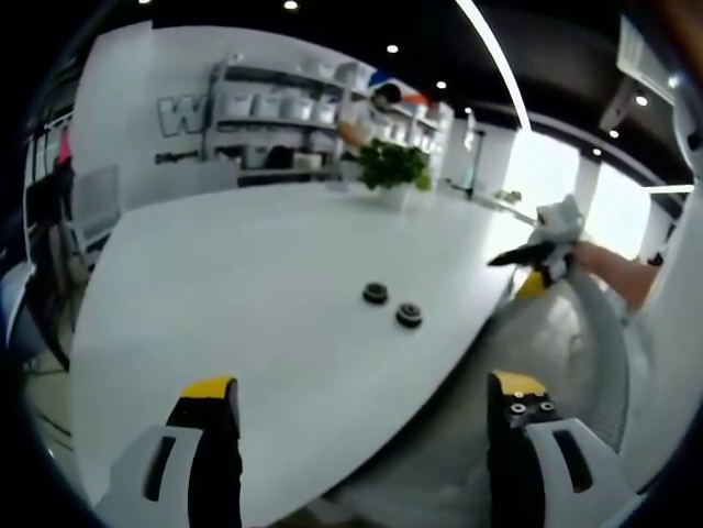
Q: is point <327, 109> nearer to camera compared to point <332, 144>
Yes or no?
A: Yes
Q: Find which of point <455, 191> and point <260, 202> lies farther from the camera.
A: point <455, 191>
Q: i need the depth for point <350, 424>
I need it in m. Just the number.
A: 0.20
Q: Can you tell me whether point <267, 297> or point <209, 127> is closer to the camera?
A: point <267, 297>
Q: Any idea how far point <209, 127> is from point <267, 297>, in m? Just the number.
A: 2.56
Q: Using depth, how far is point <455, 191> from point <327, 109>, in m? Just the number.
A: 1.62
